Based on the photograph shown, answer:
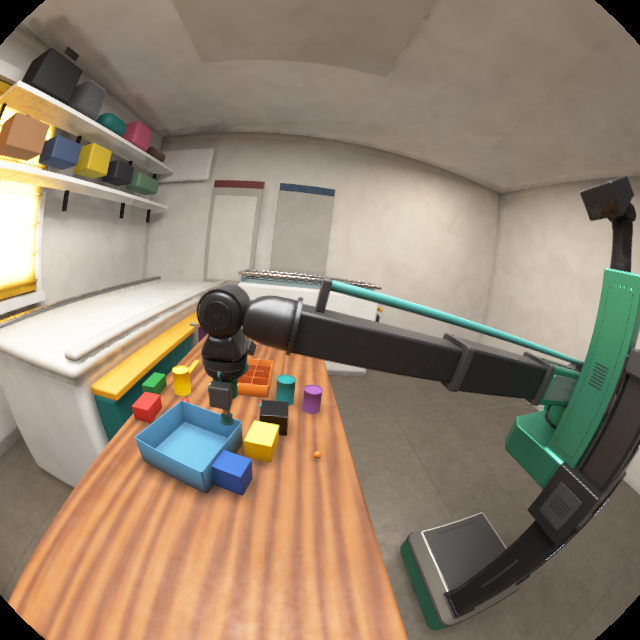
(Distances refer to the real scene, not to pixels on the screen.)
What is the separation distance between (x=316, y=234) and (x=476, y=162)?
94.70 inches

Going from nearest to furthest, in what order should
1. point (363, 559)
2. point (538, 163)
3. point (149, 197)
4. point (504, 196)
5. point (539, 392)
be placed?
point (363, 559)
point (539, 392)
point (538, 163)
point (149, 197)
point (504, 196)

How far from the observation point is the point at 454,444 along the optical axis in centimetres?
182.2

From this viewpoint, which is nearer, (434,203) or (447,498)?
(447,498)

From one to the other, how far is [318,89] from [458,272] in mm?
3087

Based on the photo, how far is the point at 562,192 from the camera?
6.277 feet

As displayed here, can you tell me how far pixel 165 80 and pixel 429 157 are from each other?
3.279 metres

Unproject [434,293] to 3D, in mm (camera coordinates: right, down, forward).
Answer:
(1681, -389, 3463)

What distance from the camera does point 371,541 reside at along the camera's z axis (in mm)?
359

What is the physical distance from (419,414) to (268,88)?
3.532m

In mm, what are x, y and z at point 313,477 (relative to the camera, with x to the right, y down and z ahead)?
(-16, 379, 531)

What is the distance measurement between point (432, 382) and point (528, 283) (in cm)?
201.0

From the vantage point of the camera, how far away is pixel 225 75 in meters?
1.394

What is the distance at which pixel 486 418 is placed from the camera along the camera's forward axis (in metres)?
2.208

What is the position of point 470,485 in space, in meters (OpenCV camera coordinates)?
(1.089, 1.197, 1.338)

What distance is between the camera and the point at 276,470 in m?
0.538

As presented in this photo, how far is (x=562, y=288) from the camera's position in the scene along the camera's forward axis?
2.115m

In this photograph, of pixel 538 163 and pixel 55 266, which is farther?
pixel 538 163

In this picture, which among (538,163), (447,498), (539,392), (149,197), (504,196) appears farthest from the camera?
(504,196)

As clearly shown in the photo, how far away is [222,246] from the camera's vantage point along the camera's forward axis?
294.0 centimetres

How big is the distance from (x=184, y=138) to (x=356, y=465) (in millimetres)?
4248

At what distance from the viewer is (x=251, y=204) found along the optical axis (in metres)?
2.846

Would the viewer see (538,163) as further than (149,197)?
No
